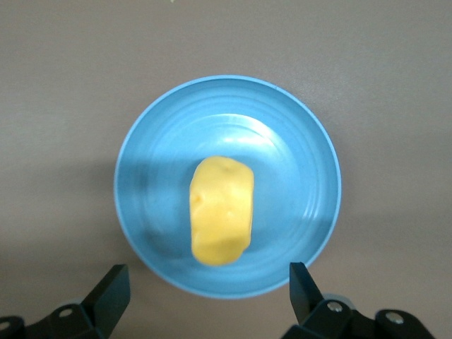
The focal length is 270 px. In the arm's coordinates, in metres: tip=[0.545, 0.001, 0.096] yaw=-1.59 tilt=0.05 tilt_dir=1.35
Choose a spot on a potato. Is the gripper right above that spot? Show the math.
Potato: at (222, 210)
Going straight down, the gripper lands at: (216, 238)
Gap right in the image ≈ 0.005 m
Gap up in the image ≈ 0.023 m
Image right, in the arm's axes = (cos(yaw), sin(yaw)) = (cos(-1.59), sin(-1.59)) = (-0.019, -1.000)
Image up, in the arm's axes = (-sin(yaw), cos(yaw)) = (1.000, -0.019)
Move = gap right × image right + gap up × image up = 0.005 × (-0.019, -1.000) + 0.023 × (1.000, -0.019) = (0.023, -0.005) m
New position = tip + move = (0.545, 0.001) + (0.023, -0.005) = (0.568, -0.004) m
Distance to move = √(0.023² + (-0.005)²) = 0.024 m
Lined up (within 0.02 m)? 0.024 ≥ 0.02, so no
